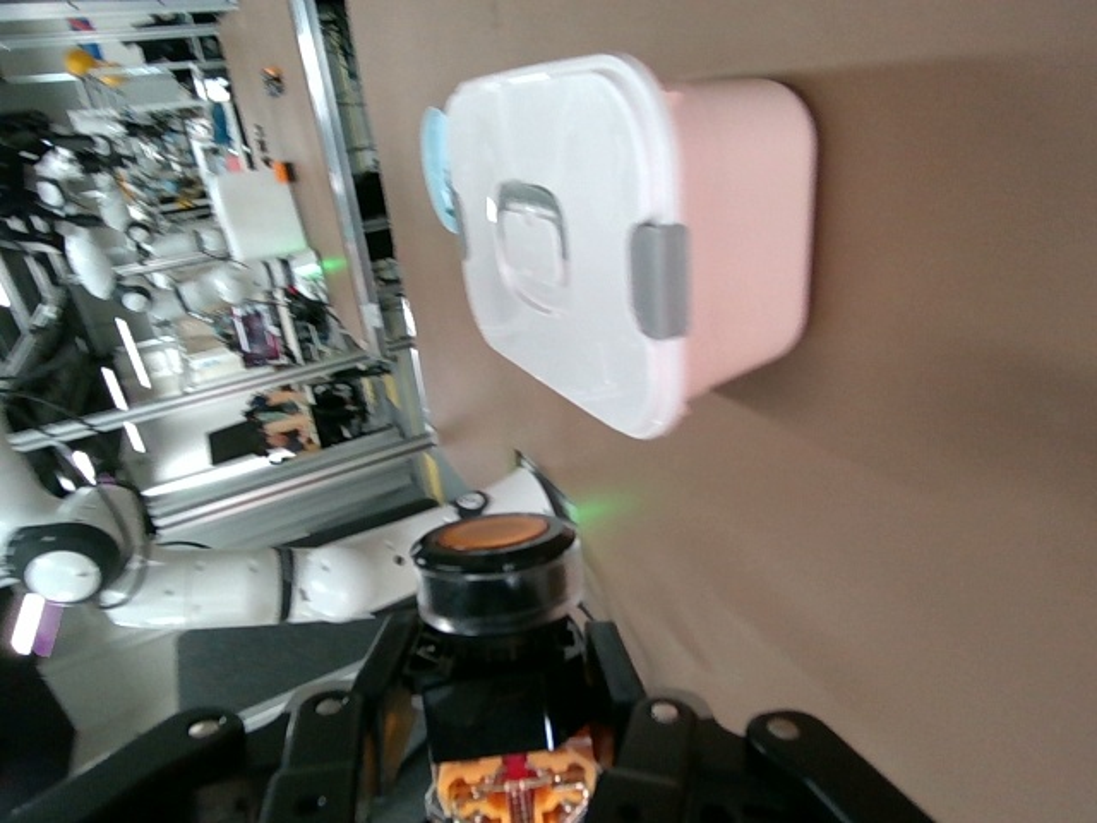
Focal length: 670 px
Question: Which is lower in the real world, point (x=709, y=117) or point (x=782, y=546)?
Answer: point (x=782, y=546)

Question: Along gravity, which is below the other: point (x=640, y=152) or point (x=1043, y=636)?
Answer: point (x=1043, y=636)

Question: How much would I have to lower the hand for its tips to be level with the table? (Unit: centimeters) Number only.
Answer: 33.0

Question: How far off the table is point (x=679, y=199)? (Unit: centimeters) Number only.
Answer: 13.8

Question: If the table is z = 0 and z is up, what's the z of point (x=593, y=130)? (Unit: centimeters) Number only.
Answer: 15.3

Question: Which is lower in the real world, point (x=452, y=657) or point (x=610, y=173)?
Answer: point (x=610, y=173)

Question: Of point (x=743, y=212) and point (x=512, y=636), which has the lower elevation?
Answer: point (x=743, y=212)

